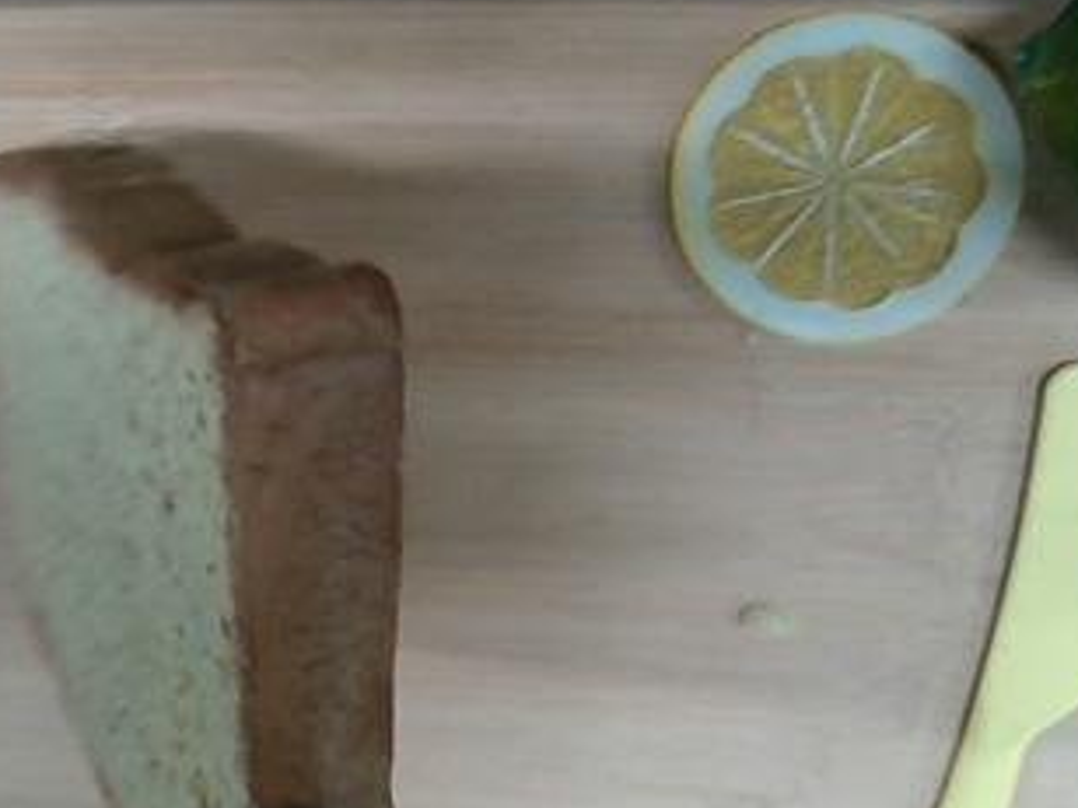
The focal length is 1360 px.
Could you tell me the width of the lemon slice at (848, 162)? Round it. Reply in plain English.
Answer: 0.06 m, roughly.
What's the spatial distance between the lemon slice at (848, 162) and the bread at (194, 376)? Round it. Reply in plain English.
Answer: Estimated: 0.14 m.
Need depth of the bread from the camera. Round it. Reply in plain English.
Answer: Looks like 0.15 m.
